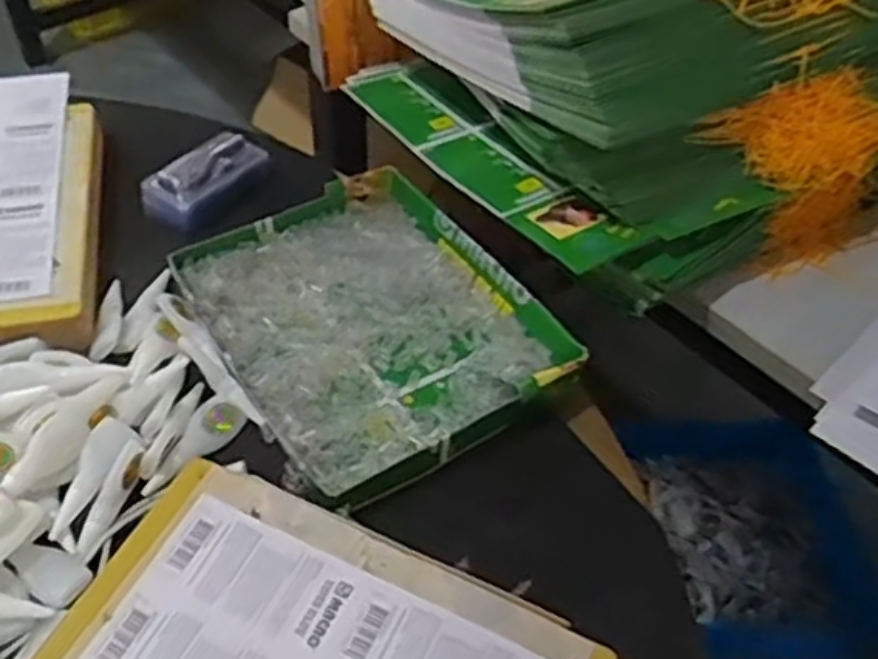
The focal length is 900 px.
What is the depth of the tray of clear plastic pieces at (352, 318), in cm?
67.5
